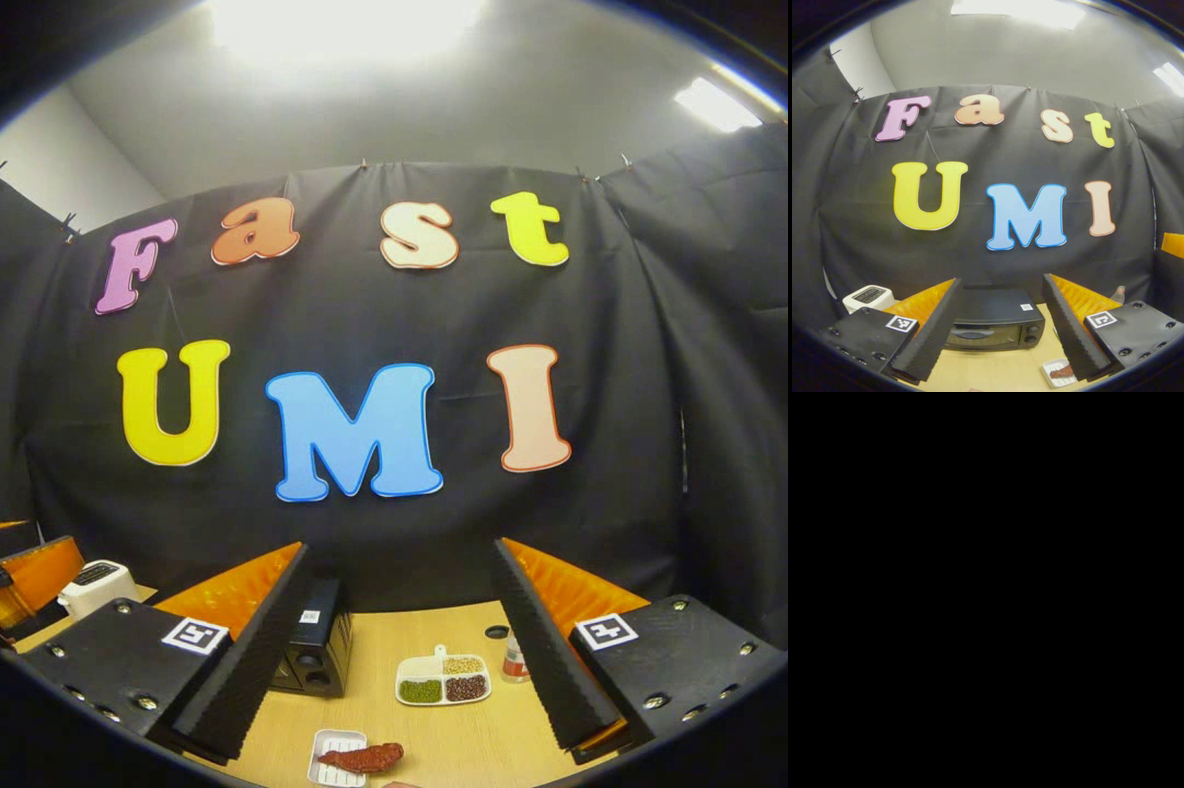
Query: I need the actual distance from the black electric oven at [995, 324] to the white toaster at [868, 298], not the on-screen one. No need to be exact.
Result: ~476 mm
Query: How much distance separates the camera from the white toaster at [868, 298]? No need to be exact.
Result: Roughly 418 mm.
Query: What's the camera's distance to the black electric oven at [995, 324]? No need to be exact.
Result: Somewhere near 344 mm.
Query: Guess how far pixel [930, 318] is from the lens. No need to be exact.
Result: The depth is 74 mm.
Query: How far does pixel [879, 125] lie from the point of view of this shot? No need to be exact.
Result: 763 mm from the camera.
